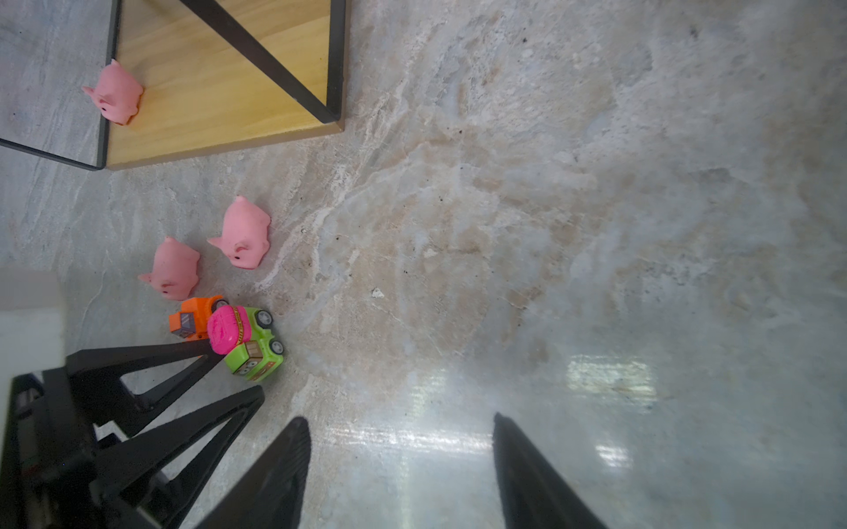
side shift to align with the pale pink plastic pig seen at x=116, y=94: Left by 10.2 in.
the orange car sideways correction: Left by 6.1 in.
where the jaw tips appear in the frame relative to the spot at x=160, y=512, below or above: Above.
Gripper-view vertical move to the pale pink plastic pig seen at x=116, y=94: Up.
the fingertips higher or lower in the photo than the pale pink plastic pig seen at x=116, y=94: Lower.
